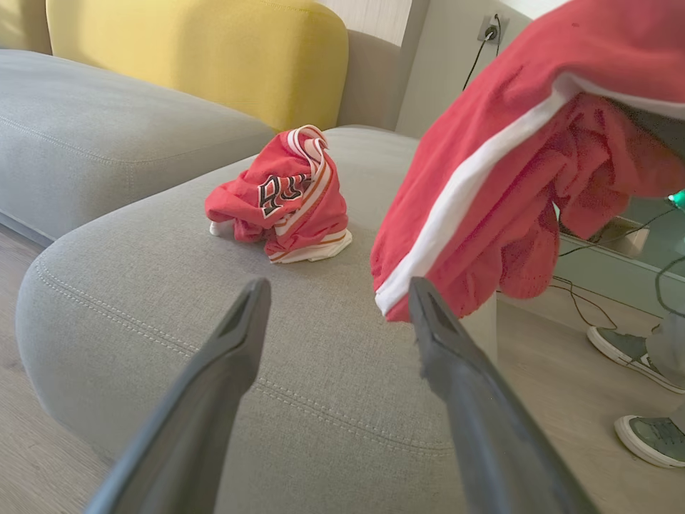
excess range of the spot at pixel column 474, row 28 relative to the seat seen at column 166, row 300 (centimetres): 86.0
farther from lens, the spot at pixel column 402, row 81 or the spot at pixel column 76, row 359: spot at pixel column 402, row 81
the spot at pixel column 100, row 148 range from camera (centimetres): 65.1
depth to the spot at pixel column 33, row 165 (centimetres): 66.9
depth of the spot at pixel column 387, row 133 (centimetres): 109.0
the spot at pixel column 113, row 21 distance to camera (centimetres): 112.1
